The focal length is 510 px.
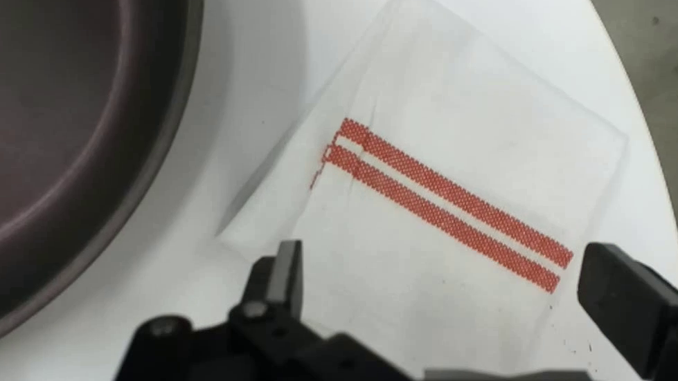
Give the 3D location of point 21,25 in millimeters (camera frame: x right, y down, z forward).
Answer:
(-147, -77, 240)

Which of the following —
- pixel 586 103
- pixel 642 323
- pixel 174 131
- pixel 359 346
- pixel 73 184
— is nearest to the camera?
pixel 359 346

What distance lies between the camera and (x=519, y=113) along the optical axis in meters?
0.273

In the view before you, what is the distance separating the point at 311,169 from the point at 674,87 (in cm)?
130.2

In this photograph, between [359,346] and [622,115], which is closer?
[359,346]

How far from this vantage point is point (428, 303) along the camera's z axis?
270 mm

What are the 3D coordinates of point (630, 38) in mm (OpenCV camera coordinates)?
(691, -361, 1208)

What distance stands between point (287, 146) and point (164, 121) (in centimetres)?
7.1

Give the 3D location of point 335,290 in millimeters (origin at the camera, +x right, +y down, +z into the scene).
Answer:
(-2, 52, 262)

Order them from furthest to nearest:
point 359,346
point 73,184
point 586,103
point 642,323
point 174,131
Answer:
point 586,103, point 73,184, point 174,131, point 642,323, point 359,346

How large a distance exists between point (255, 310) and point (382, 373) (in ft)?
0.117

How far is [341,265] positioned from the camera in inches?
10.32

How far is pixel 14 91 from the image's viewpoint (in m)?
0.239

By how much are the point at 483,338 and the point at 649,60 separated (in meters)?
1.219

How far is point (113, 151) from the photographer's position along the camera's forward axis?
0.782 feet

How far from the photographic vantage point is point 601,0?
119.2cm

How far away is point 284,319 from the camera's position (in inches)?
4.39

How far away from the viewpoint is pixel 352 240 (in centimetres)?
26.3

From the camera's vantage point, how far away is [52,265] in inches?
8.12

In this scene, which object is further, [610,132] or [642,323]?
[610,132]

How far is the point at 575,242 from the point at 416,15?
0.152m

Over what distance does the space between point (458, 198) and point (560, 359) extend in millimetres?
112

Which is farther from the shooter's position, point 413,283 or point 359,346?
point 413,283
